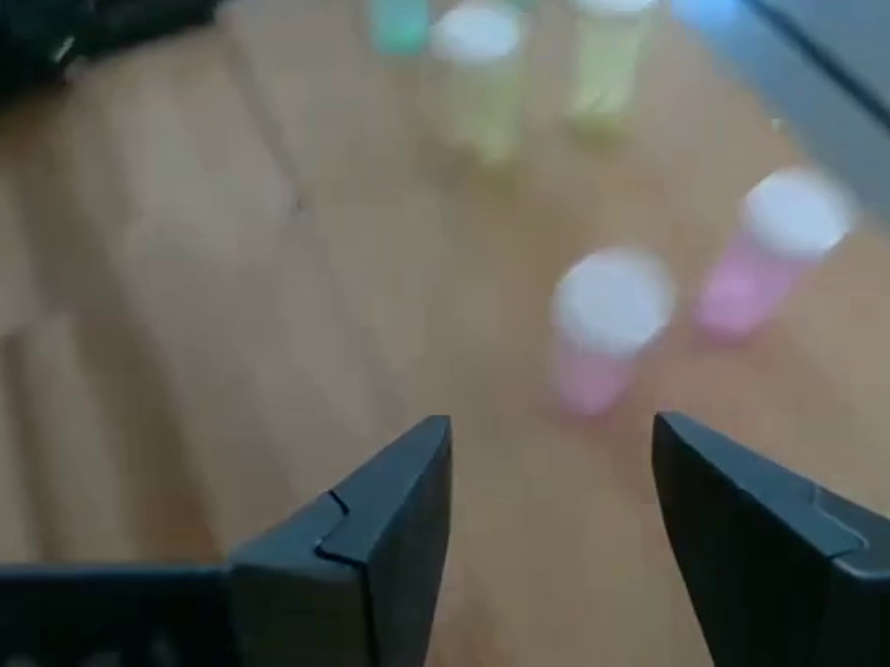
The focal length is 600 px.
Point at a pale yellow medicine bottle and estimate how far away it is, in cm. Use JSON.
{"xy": [479, 28], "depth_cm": 19.3}
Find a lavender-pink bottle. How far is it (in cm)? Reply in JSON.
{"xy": [796, 212], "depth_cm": 16.3}
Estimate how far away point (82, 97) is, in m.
0.456
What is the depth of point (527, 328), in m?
0.217
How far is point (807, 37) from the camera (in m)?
1.685
